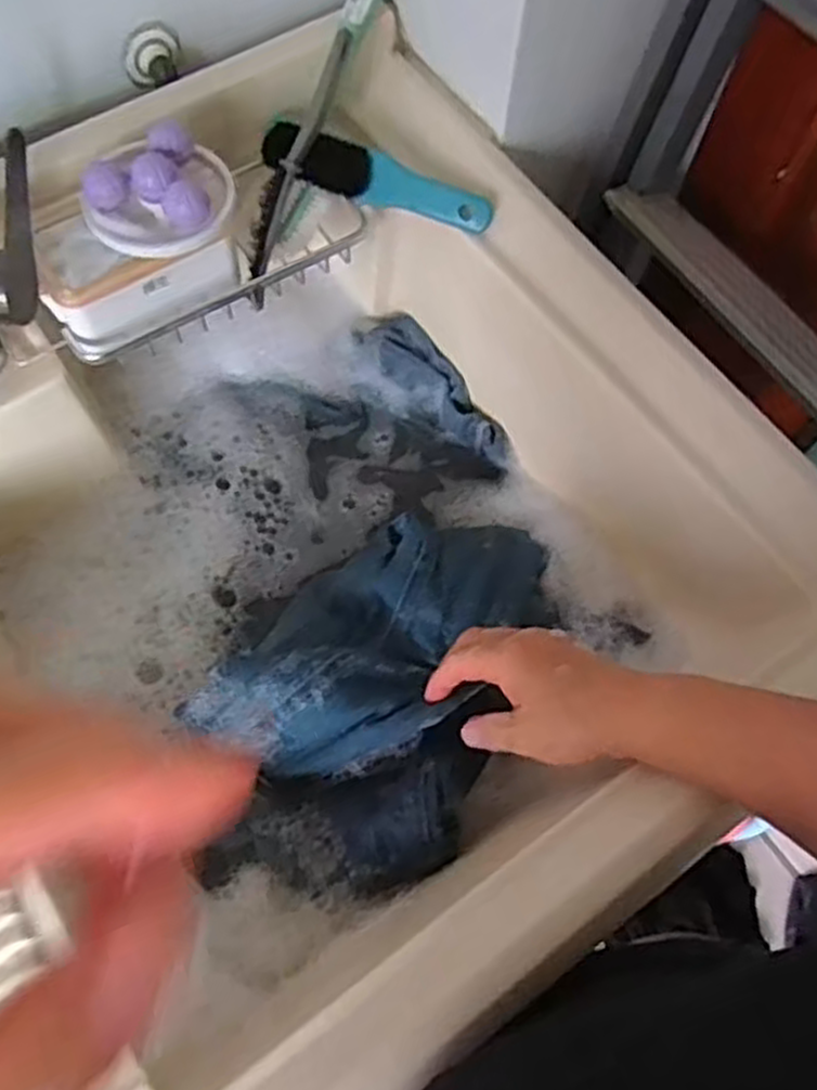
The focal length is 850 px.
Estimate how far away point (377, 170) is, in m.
0.585
